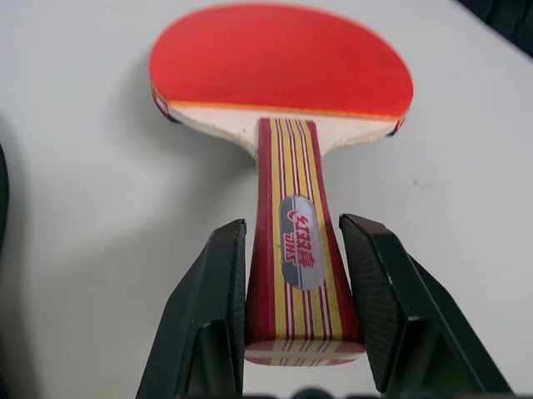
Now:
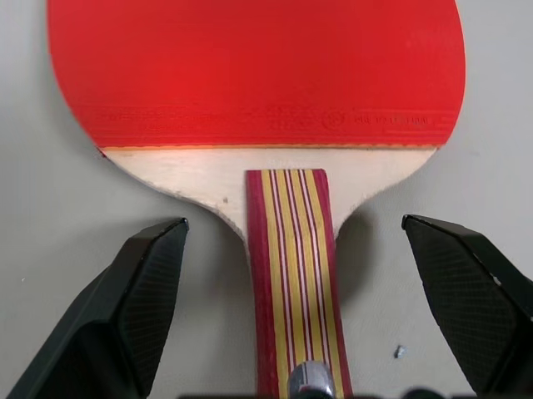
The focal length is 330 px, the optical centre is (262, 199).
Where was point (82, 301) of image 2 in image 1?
on the gripper
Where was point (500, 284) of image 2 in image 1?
on the gripper
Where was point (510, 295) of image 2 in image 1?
on the gripper
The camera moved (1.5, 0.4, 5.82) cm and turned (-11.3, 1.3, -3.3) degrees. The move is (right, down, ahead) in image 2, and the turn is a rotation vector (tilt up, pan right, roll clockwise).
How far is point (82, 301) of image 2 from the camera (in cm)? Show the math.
Match in image 1: it moves with the camera, so can't triangulate
Depth ~ 6.2 cm
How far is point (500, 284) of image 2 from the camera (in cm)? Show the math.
Match in image 1: it moves with the camera, so can't triangulate
Depth ~ 6.4 cm
